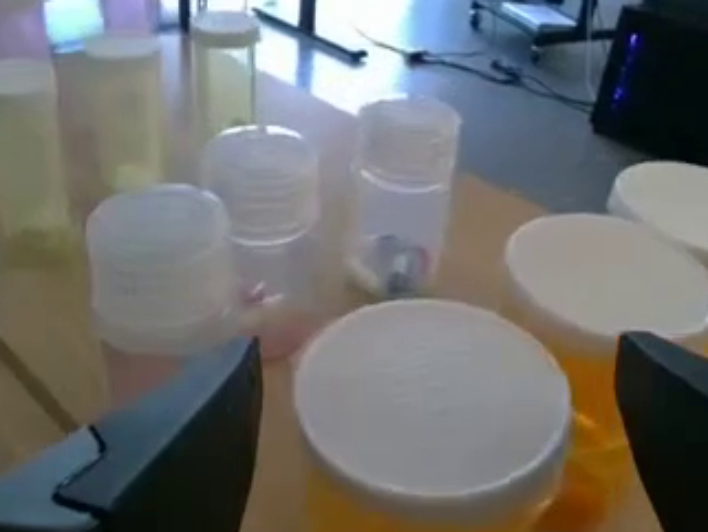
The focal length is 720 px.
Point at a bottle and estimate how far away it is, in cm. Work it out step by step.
Location: (409, 126)
Opposite edges: (355, 191), (449, 202)
Span in the image = √((449 - 355)² + (202 - 191)²) = 95 px
Actual span ≈ 3.0 cm
Depth = focal length × actual span / span in the image = 720 × 3.0 / 95 = 22.7 cm
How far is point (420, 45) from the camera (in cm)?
329.9
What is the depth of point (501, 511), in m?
0.099
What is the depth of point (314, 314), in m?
0.229
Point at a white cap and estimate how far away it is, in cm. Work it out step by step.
Location: (428, 382)
Opposite edges: (296, 411), (570, 411)
Span in the image = 570 - 296 = 274 px
Actual span ≈ 4.2 cm
Depth = focal length × actual span / span in the image = 720 × 4.2 / 274 = 11.0 cm
